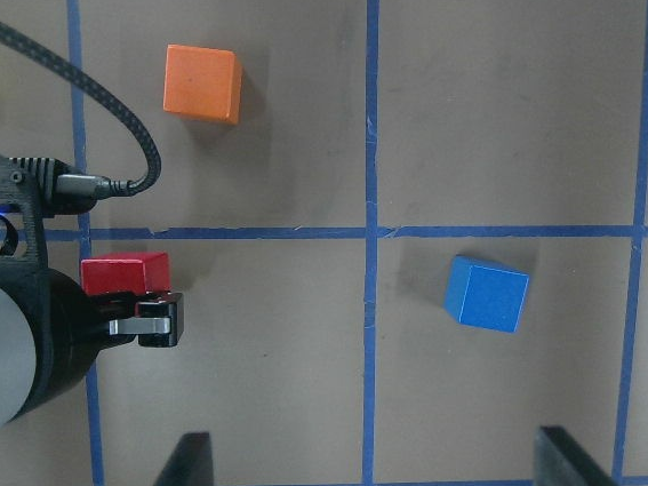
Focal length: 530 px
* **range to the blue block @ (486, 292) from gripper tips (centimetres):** 29
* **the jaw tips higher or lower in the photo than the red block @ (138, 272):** lower
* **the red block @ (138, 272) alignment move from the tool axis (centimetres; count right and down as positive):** [-15, -1]
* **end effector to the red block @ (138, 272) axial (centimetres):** 23
